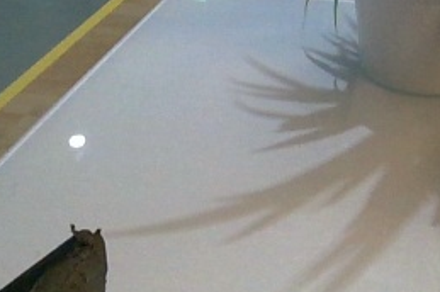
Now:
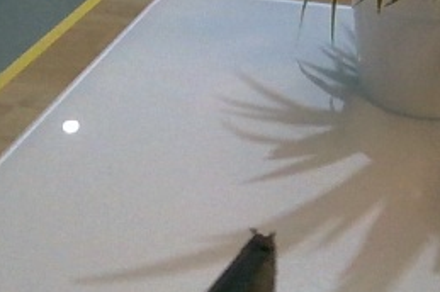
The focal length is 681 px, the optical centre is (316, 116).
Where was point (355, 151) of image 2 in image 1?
[358, 125]
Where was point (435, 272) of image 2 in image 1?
[434, 225]
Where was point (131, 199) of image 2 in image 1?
[150, 167]
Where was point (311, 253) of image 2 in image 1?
[319, 210]
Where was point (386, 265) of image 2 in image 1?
[387, 220]
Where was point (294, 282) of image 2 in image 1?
[303, 235]
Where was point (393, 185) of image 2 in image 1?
[393, 153]
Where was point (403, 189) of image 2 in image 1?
[403, 156]
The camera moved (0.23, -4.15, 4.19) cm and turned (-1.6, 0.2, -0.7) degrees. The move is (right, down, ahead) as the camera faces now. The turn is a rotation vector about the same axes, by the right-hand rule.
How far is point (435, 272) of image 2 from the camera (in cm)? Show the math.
Same point in image 1: (434, 225)
Lens distortion: small
With the camera's turn undone = (434, 225) rotated by (1.6, -0.2, 0.7) degrees = (430, 207)
Shift in y = 207 − 272 = -65 px
Pixels from centre = 207 − 116 = 91 px
Depth = (focal length × move down − pixels from centre × move ahead) ÷ shift = (681 × (-4.15) − 91 × 4.19) ÷ (-65) = (-2826.15 − 381.29) ÷ (-65) = -3207.44 ÷ (-65) = 49.3 cm
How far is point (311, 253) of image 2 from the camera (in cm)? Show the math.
Same point in image 1: (319, 210)
Lens distortion: small
With the camera's turn undone = (319, 210) rotated by (1.6, -0.2, 0.7) degrees = (316, 191)
Shift in y = 191 − 253 = -62 px
Pixels from centre = 191 − 116 = 75 px
Depth = (focal length × move down − pixels from centre × move ahead) ÷ shift = (681 × (-4.15) − 75 × 4.19) ÷ (-62) = (-2826.15 − 314.25) ÷ (-62) = -3140.4 ÷ (-62) = 50.7 cm
